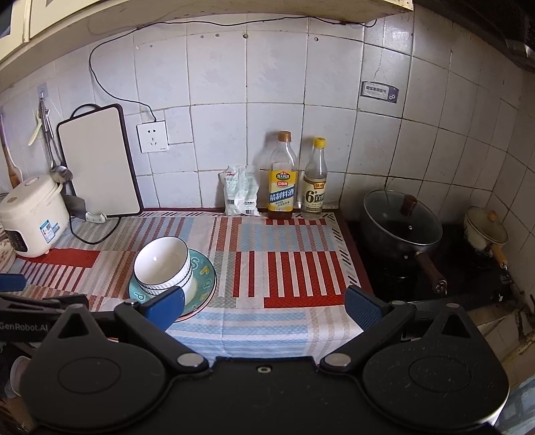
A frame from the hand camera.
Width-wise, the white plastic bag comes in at 4 inches.
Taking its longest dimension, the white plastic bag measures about 6 inches.
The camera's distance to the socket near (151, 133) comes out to 25 inches.
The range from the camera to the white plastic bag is 28 inches.
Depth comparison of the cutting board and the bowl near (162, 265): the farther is the cutting board.
